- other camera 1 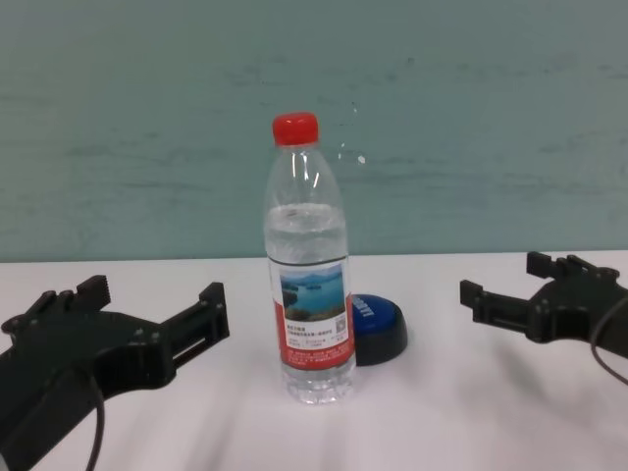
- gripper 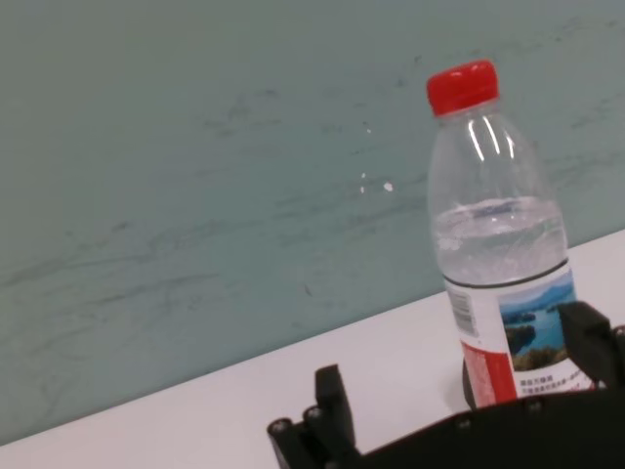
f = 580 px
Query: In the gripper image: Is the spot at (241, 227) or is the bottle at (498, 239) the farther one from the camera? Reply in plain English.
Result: Of the two, the spot at (241, 227) and the bottle at (498, 239), the farther is the spot at (241, 227).
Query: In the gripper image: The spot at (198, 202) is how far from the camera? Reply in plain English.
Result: Looking through the camera, the spot at (198, 202) is about 21.4 inches away.
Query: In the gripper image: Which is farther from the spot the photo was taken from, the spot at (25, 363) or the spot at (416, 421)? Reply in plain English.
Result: Of the spot at (25, 363) and the spot at (416, 421), the camera is farther from the spot at (25, 363).
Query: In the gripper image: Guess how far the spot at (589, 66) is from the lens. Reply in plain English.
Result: The picture puts the spot at (589, 66) at a depth of 23.5 inches.
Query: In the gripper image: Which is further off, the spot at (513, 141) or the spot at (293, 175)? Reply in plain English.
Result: Comparing the spot at (293, 175) and the spot at (513, 141), the more distant object is the spot at (293, 175).
